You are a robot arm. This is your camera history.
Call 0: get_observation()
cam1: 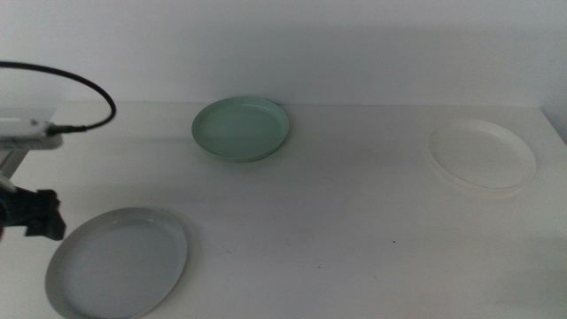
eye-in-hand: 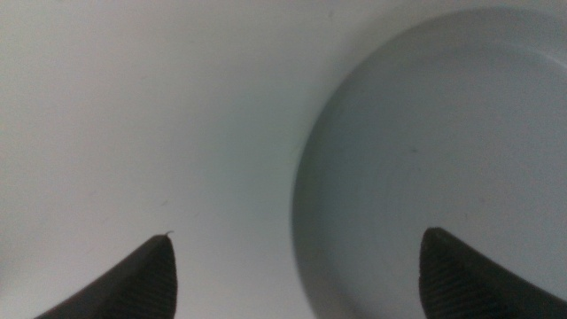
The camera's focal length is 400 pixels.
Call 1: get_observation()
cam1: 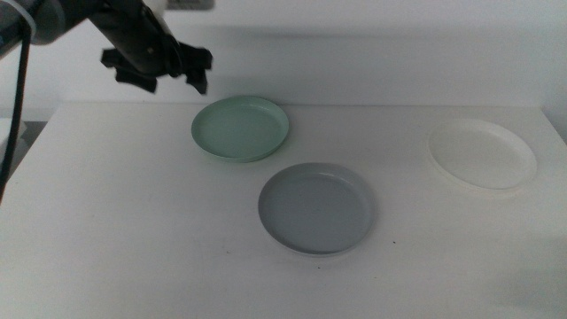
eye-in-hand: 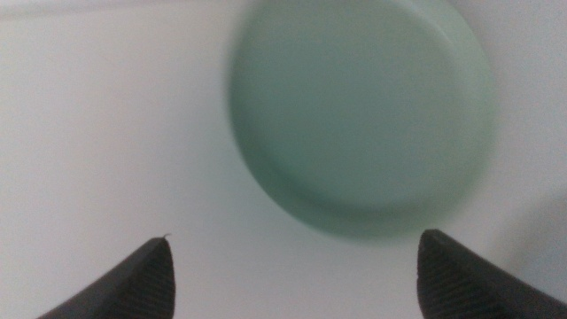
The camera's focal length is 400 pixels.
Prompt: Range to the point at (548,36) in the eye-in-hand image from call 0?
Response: Along the camera's viewing axis, the point at (548,36) in the eye-in-hand image from call 0 is 0.190m out.

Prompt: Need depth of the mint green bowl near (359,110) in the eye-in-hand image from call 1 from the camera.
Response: The distance from the camera to the mint green bowl near (359,110) in the eye-in-hand image from call 1 is 0.288m.

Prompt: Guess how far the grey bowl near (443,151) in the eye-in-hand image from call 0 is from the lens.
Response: The distance between the camera and the grey bowl near (443,151) in the eye-in-hand image from call 0 comes out to 0.193m.

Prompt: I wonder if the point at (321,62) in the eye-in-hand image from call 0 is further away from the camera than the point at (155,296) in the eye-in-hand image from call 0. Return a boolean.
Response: True

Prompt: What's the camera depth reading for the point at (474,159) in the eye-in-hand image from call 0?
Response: Measured from the camera, the point at (474,159) in the eye-in-hand image from call 0 is 0.194m away.

